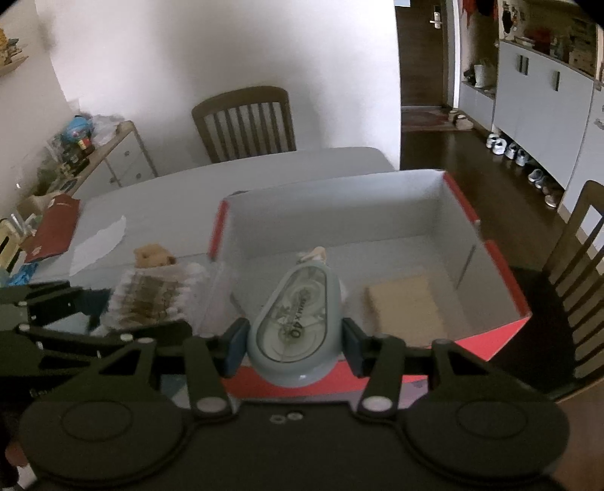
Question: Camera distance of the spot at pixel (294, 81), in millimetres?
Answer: About 1061 mm.

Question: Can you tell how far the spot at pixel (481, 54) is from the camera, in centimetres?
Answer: Somewhere near 176 cm.

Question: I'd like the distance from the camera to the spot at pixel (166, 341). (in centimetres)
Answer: Its depth is about 15 cm.

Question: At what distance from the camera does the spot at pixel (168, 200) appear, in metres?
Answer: It's about 0.57 m away.

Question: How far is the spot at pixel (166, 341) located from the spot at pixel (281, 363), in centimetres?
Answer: The distance is about 8 cm.

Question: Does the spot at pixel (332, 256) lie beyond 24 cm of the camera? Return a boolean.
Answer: True

